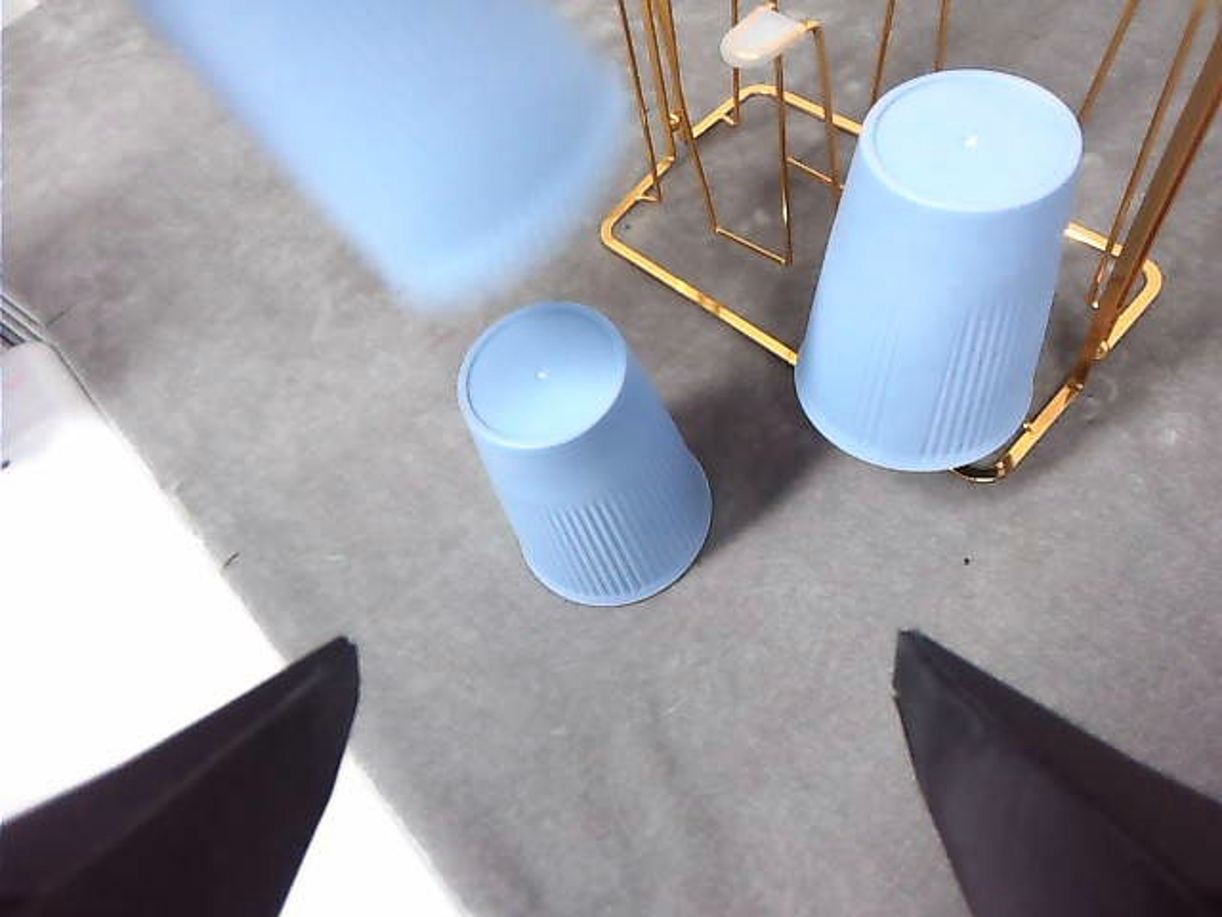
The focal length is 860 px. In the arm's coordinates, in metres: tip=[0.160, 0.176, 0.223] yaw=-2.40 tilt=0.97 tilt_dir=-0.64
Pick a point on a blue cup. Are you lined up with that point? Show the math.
Blue cup: at (600, 486)
Going straight down, the gripper lands at: (774, 865)
Error right in the image ≈ -0.039 m
Error up in the image ≈ 0.101 m
Image right, in the arm's axes = (cos(yaw), sin(yaw)) = (cos(-2.40), sin(-2.40)) = (-0.737, -0.675)
Image up, in the arm's axes = (-sin(yaw), cos(yaw)) = (0.675, -0.737)
Move = error right × image right + error up × image up = -0.039 × (-0.737, -0.675) + 0.101 × (0.675, -0.737) = (0.097, -0.048) m
New position = tip + move = (0.160, 0.176) + (0.097, -0.048) = (0.257, 0.128) m
Distance to move = √(0.097² + (-0.048)²) = 0.108 m
Lined up (within 0.02 m)? 0.108 ≥ 0.02, so no
